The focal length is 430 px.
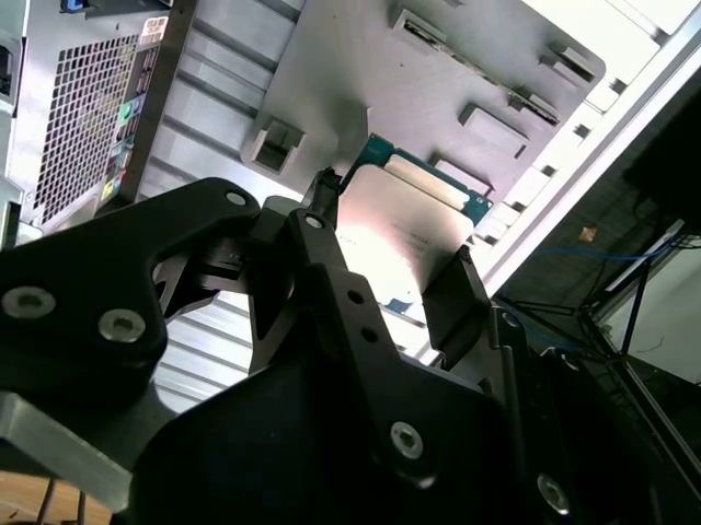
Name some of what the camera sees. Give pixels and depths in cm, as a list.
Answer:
- cpu (411,220): 14.5 cm

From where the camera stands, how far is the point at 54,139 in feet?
0.74

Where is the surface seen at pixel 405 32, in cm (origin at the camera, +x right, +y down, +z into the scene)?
(3.8, -15.4, 29.0)

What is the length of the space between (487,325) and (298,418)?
6.9 cm

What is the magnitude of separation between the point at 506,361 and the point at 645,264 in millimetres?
1285

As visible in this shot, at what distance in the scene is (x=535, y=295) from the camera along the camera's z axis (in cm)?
146.5

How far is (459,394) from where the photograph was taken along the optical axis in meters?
0.09

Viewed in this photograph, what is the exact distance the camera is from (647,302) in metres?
1.30

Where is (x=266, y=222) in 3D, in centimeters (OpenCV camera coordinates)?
(-2.2, -1.0, 11.4)

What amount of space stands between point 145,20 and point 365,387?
289mm

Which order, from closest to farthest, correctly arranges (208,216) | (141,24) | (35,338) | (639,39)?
1. (35,338)
2. (208,216)
3. (141,24)
4. (639,39)

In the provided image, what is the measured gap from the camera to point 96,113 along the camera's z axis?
262 mm

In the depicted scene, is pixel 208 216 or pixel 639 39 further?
pixel 639 39

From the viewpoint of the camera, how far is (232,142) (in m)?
0.36

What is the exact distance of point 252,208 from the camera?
10.9 cm

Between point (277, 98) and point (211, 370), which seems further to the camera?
point (211, 370)

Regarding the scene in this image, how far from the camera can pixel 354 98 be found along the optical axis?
336 millimetres

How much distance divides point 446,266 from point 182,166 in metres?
0.30
